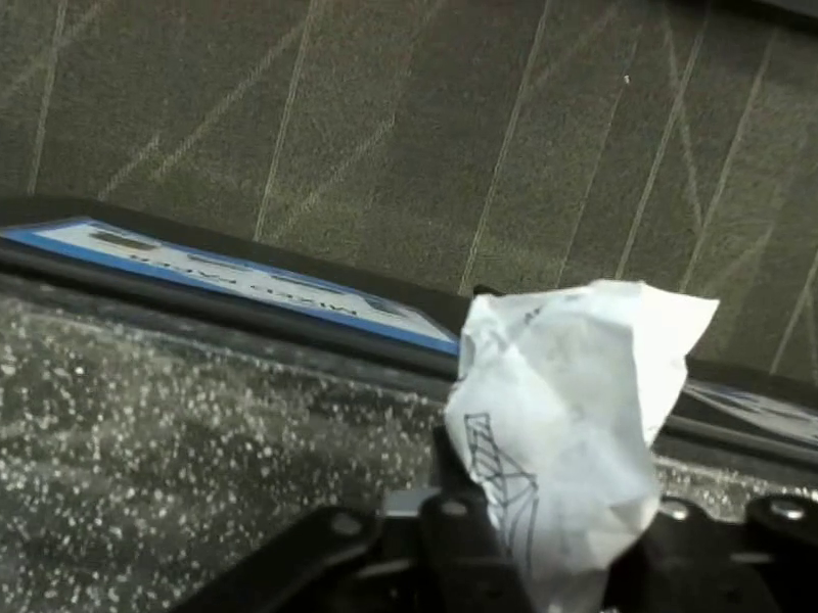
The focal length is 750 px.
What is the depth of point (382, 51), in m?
1.01
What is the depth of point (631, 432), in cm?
12.8
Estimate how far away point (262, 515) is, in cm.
23.8
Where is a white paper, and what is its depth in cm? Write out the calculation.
Location: (566, 389)
Edges: (445, 413), (653, 474)
Size in pixels = sqrt((653 - 445)^2 + (474 - 413)^2) = 217 px
Actual size ≈ 3.9 cm
Depth = focal length * actual size / size in pixels = 750 * 3.9 / 217 = 13.5 cm
